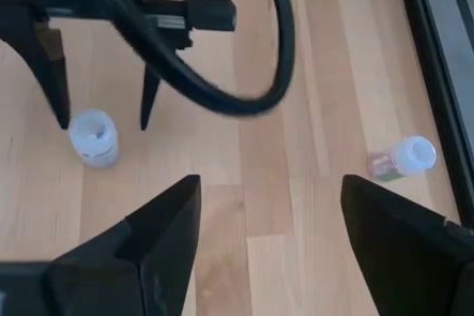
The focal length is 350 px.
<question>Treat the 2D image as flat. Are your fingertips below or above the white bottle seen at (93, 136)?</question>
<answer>below</answer>
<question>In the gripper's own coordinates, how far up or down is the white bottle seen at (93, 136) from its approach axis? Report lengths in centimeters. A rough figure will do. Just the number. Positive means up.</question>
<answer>-3</answer>
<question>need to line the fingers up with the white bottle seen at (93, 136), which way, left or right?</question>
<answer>left</answer>
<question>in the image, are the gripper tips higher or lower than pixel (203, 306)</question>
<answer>higher</answer>
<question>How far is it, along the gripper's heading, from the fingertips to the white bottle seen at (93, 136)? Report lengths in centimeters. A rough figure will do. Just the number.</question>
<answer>14</answer>
